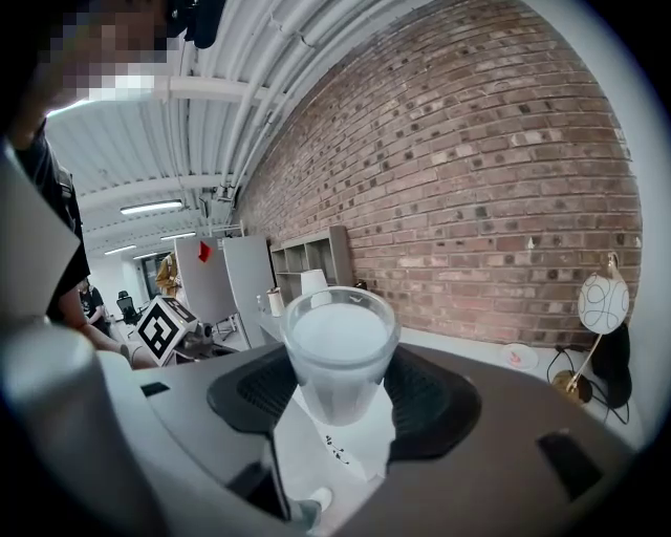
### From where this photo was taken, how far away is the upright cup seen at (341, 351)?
7.1 cm

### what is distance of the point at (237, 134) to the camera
116.0 cm

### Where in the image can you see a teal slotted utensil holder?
I don't see the teal slotted utensil holder anywhere in the frame.

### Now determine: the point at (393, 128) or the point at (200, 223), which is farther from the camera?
The point at (200, 223)

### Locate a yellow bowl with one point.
I can't find the yellow bowl in this picture.

